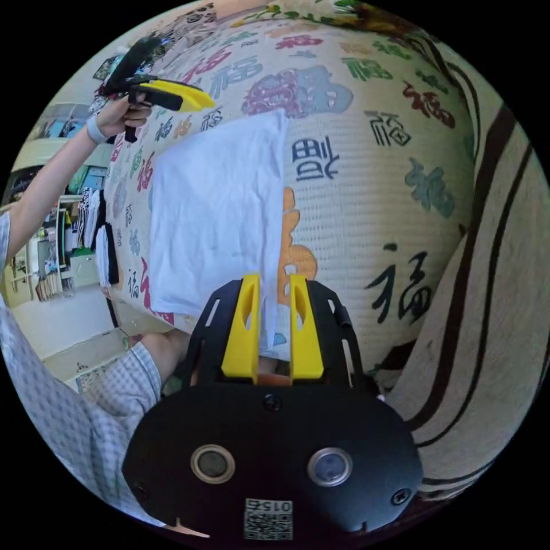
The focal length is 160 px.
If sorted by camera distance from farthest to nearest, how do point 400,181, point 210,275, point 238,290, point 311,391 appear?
point 210,275 > point 400,181 > point 238,290 > point 311,391

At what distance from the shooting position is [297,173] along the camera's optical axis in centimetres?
18.4

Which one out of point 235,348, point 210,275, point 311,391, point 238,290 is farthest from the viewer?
point 210,275

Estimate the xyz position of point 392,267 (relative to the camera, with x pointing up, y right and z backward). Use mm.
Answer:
(14, 143, -165)

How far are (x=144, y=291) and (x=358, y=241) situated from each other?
0.529 meters

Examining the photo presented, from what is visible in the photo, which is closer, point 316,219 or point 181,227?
point 316,219

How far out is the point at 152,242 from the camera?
291 millimetres

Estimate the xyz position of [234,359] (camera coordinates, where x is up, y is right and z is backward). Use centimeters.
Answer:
(-3.4, -1.7, -6.3)

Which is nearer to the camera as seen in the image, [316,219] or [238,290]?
[238,290]

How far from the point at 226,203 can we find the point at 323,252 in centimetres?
16.3

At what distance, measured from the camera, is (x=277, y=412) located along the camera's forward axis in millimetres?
41

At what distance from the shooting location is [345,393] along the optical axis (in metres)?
0.046

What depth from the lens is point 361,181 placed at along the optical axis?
162 millimetres

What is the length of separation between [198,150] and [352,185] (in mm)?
278

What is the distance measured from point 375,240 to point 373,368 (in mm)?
193

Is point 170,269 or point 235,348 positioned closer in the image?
point 235,348

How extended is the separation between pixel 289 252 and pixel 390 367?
0.220m

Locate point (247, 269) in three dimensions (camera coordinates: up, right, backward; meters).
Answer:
(0.013, -0.037, -0.225)

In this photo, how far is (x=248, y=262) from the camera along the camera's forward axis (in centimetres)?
22.3

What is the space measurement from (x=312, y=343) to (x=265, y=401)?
0.034m

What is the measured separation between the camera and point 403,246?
15.6 cm

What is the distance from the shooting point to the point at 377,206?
0.161 meters

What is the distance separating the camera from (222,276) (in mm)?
240
